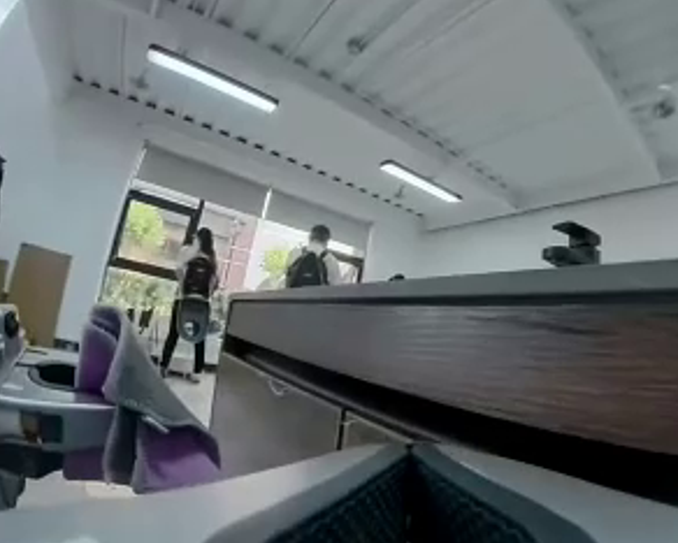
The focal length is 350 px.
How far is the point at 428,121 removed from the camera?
332.3 cm

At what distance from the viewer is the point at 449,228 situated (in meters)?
5.51

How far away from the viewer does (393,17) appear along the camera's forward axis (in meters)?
2.20

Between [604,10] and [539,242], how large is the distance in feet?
10.05

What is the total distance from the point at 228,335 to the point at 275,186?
4.63 meters

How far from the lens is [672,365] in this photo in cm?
7.9

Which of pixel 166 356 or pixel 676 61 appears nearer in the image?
pixel 676 61

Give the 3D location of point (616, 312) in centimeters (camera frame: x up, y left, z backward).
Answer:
(-1.5, -9.8, -10.1)

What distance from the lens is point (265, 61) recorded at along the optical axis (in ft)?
9.06

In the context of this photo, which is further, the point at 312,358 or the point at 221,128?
the point at 221,128

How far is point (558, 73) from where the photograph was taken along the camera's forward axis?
2201 mm

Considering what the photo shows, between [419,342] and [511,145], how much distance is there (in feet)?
12.63

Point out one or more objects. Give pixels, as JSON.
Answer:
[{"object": "cloth", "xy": [147, 414]}]

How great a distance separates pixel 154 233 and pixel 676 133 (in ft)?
19.37

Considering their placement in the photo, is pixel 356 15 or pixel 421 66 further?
pixel 421 66

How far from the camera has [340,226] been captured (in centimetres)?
549.8

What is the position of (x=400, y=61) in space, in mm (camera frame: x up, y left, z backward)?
(1742, -449, -2625)

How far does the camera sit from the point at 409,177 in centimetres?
381.5
